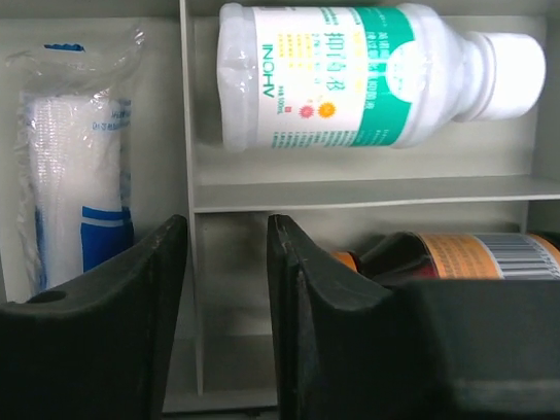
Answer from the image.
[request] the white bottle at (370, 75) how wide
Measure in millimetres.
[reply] About 41mm.
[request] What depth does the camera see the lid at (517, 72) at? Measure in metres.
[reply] About 0.123m.
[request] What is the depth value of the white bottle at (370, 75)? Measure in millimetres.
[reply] About 112mm.
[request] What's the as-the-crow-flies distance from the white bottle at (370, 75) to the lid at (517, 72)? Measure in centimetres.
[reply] About 5.0cm.
